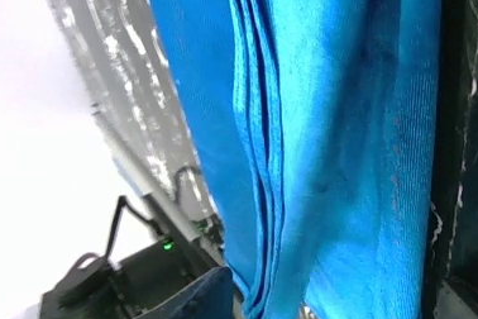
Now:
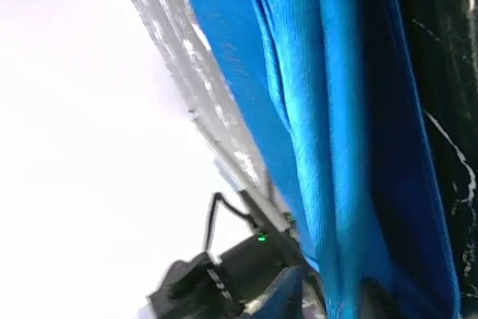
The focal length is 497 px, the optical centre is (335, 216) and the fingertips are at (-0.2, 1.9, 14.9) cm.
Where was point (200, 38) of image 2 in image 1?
[132, 39]
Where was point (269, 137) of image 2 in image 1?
[212, 144]
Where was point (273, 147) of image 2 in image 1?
[215, 154]
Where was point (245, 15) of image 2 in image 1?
[217, 21]
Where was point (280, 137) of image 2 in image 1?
[222, 145]
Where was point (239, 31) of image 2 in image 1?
[203, 35]
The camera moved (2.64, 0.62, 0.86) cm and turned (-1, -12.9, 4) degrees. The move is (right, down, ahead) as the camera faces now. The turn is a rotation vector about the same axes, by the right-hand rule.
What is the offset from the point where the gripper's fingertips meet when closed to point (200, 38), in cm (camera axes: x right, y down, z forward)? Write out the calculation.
In image 1: (132, 39)
Lens distortion: small
With the camera's turn undone = (132, 39) rotated by (1, 12.9, -4) degrees = (241, 51)
Parallax in x = 241 - 200 = 41 px
Pixels from centre = 241 - 335 = -94 px
Depth = (focal length · move right - pixels from centre · move ahead) / parallax = (497 · 2.64 - (-94) · 0.86) / 41 = (1312.08 - (-80.84)) / 41 = 1392.92 / 41 = 34.0 cm
Right of the camera = (x - centre x) · depth / focal length = (200 - 335) · 34.0 / 497 = -9.2 cm
Down from the camera = (y - centre y) · depth / focal length = (38 - 216) · 34.0 / 497 = -12.2 cm
From the fingertips = (right, down, depth) - fingertips = (-9.2, -12.2, 34.0) - (-0.2, 1.9, 14.9) = (-9.0, -14.1, 19.1) cm
If I closed now, would that point be between the fingertips? no
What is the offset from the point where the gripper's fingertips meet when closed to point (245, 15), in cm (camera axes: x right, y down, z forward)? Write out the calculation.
In image 1: (217, 21)
Lens distortion: small
With the camera's turn undone = (217, 21) rotated by (1, 12.9, -4) degrees = (317, 22)
Parallax in x = 317 - 245 = 72 px
Pixels from centre = 317 - 335 = -18 px
Depth = (focal length · move right - pixels from centre · move ahead) / parallax = (497 · 2.64 - (-18) · 0.86) / 72 = (1312.08 - (-15.48)) / 72 = 1327.56 / 72 = 18.4 cm
Right of the camera = (x - centre x) · depth / focal length = (245 - 335) · 18.4 / 497 = -3.3 cm
Down from the camera = (y - centre y) · depth / focal length = (15 - 216) · 18.4 / 497 = -7.4 cm
From the fingertips = (right, down, depth) - fingertips = (-3.3, -7.4, 18.4) - (-0.2, 1.9, 14.9) = (-3.1, -9.3, 3.5) cm
If I closed now, would that point be between the fingertips? no
